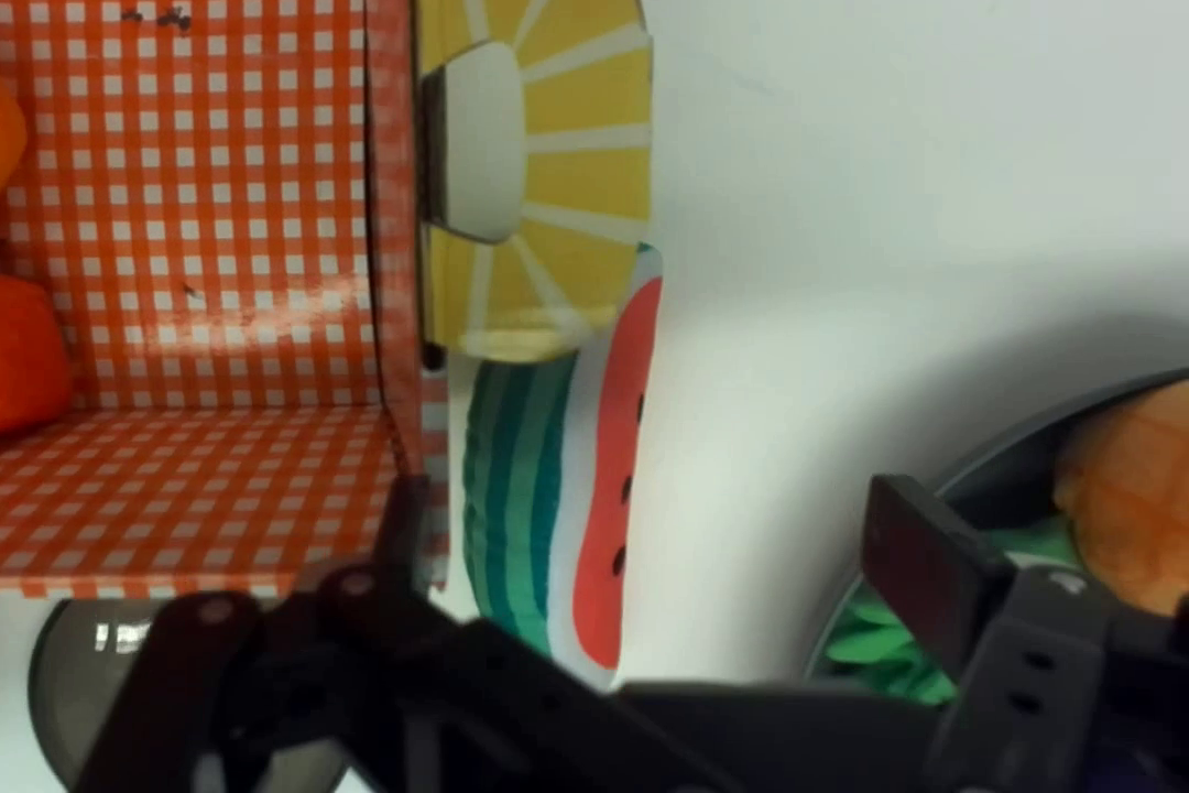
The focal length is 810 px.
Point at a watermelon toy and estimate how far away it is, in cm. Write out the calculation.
Position in the image: (555, 411)
Opposite edges: (466, 448), (634, 467)
Apparent size = sqrt((634 - 466)^2 + (467 - 448)^2) = 169 px
True size ≈ 4.5 cm
Distance from the camera = focal length * true size / apparent size = 810 * 4.5 / 169 = 21.6 cm
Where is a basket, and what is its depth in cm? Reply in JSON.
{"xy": [203, 213], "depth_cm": 24.6}
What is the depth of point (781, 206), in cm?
24.6
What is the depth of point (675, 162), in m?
0.245
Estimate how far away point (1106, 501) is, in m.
0.215
